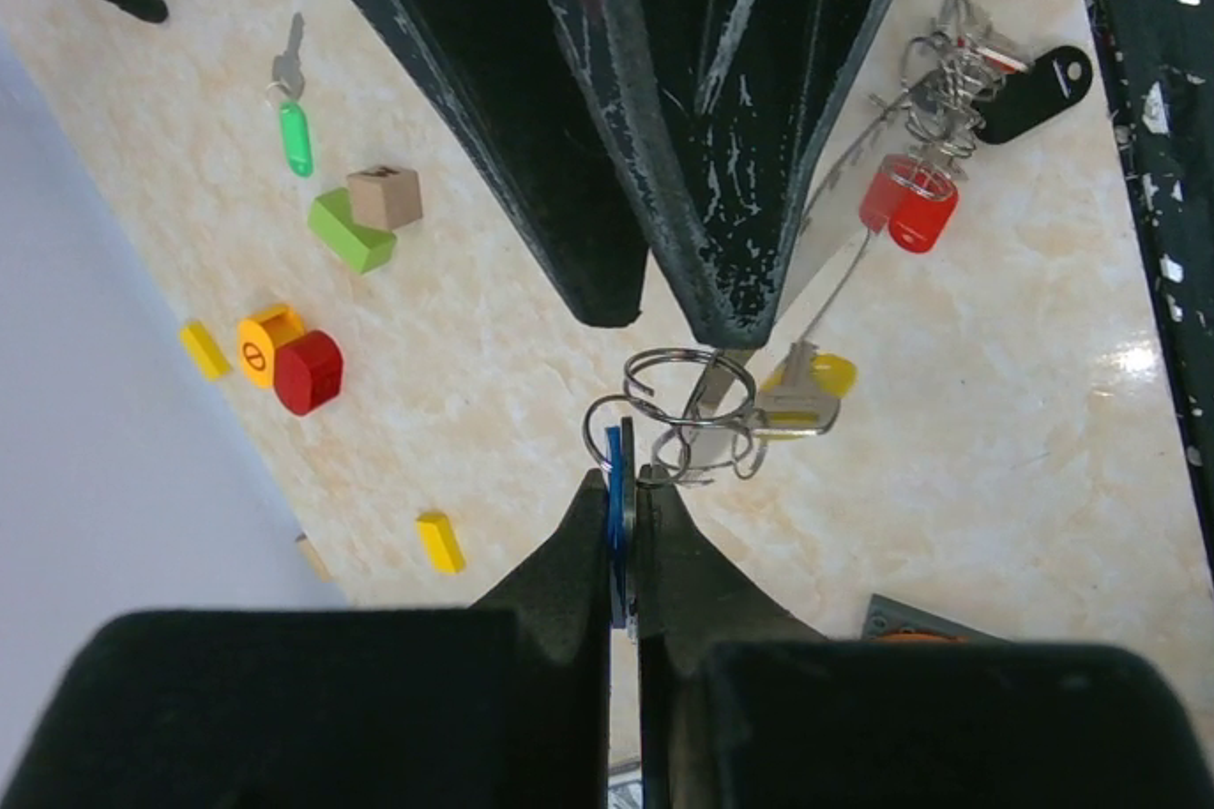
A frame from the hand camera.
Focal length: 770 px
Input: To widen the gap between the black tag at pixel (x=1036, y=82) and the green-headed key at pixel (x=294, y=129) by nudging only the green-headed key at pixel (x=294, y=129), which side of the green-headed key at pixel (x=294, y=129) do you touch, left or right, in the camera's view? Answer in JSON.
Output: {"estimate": "right"}
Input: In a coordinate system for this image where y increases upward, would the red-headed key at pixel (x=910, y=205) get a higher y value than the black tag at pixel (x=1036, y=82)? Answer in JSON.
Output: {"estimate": "no"}
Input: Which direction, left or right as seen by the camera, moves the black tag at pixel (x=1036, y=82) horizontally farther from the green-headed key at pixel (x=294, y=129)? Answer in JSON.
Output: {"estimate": "right"}
